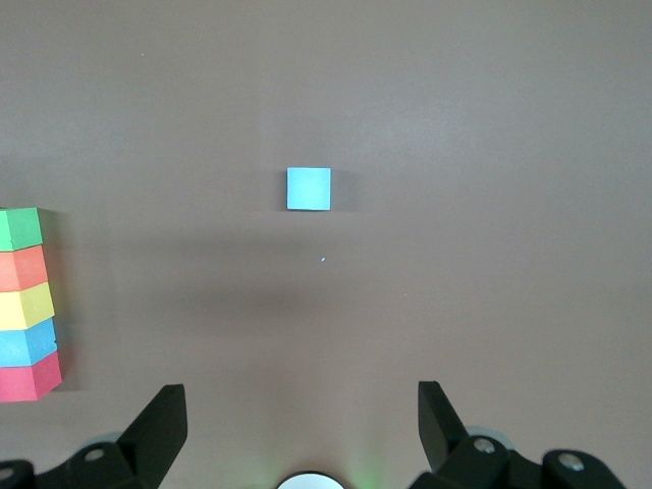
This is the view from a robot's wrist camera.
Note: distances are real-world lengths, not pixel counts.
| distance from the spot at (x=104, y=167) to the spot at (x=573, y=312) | 789mm |
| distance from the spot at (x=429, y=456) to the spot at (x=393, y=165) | 509mm |
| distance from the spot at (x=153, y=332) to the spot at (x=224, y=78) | 428mm |
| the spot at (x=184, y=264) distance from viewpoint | 641mm |
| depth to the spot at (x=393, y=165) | 607mm |
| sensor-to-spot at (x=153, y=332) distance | 663mm |
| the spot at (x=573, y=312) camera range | 641mm |
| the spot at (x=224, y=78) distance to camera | 589mm |
